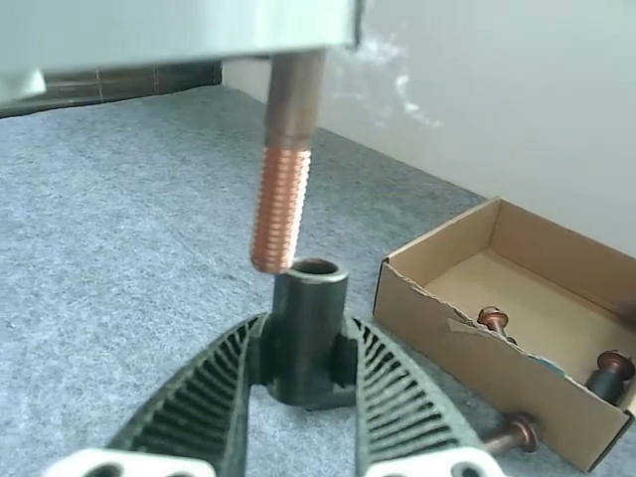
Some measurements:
> Farther one, pixel [476, 247] or the sleeve at [309, 329]? Return JSON.
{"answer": "pixel [476, 247]"}
> How far does pixel [64, 322] lie from the point of view of this shot? Use centimetres. Return JSON.
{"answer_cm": 28.4}
> In this photo, does pixel [547, 166] lie less than 19 cm from the point the shot was taken from? Return JSON.
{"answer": false}
> the depth at pixel [113, 110]? Use centimetres. Return JSON.
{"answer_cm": 61.5}
> Say the depth of pixel [552, 394]. Use centimetres. Return JSON.
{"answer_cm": 22.8}
> distance from camera to pixel [353, 150]? Use centimetres. Return JSON.
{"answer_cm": 57.6}
